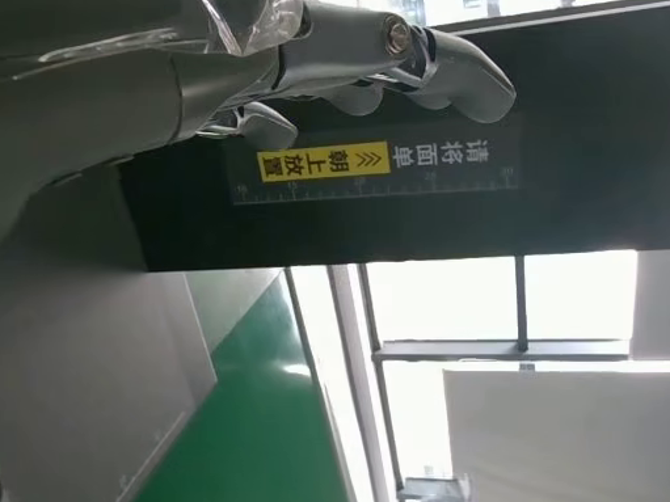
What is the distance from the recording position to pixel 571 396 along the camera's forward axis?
2229mm

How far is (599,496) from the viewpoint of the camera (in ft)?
7.478

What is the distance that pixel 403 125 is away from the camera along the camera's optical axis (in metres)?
0.357

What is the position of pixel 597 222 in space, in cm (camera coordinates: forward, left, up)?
(34.8, -16.6, 1.8)

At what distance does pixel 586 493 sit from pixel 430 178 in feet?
7.897

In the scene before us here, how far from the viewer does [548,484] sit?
91.47 inches

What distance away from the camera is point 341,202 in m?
0.394

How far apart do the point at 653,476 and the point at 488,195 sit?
7.869ft

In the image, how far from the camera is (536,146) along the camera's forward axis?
13.34 inches

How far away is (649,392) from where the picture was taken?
2148 millimetres

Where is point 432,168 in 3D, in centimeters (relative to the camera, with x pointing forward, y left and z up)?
(36.4, -6.3, 5.4)

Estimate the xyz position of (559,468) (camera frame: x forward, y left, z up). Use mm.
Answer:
(2297, -934, -907)

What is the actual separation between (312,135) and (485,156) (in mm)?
114

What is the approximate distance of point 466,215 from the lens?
1.218ft

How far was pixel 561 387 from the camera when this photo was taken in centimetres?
223.1

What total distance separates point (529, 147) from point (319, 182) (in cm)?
14.1
